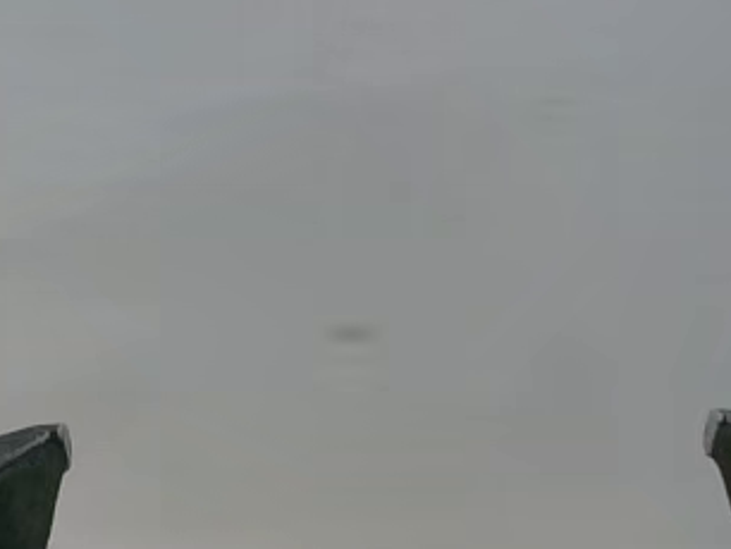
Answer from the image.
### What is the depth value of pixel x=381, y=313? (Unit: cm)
about 25.0 cm

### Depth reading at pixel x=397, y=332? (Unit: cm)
about 25.4 cm

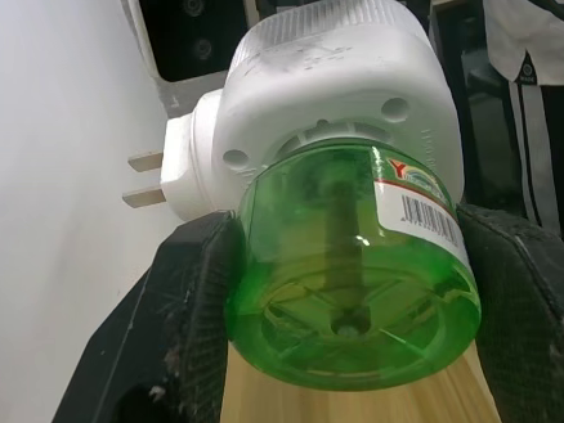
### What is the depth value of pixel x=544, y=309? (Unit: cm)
about 6.3 cm

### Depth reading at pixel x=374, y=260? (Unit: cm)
about 7.5 cm

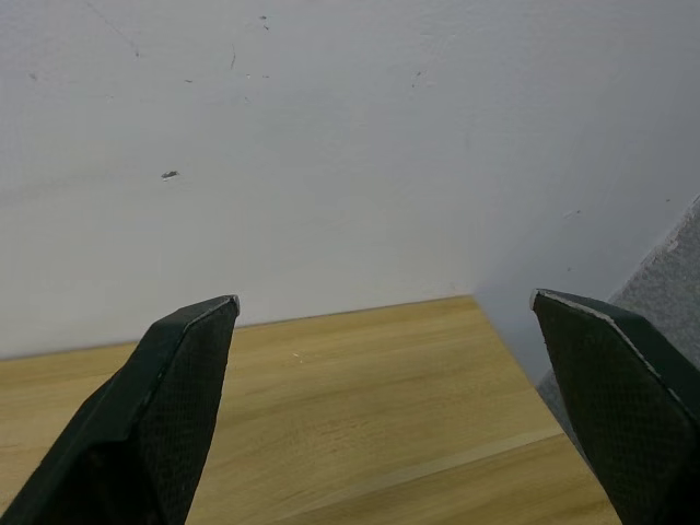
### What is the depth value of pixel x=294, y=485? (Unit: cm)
about 22.2 cm

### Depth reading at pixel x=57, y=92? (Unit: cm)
about 16.9 cm

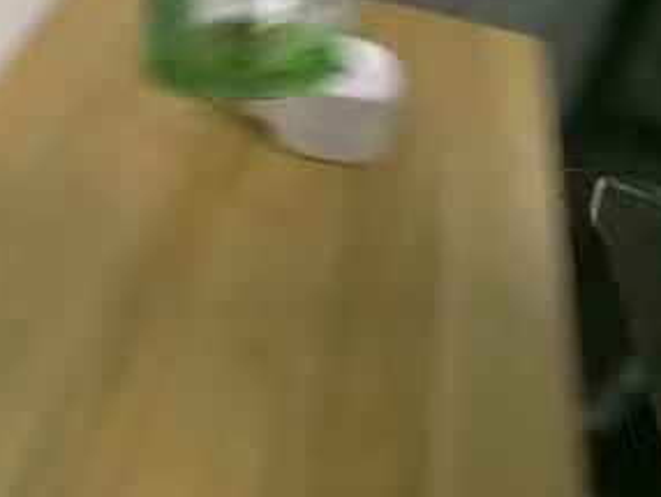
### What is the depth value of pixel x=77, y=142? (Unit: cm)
about 41.9 cm

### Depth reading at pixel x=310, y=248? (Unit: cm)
about 39.8 cm

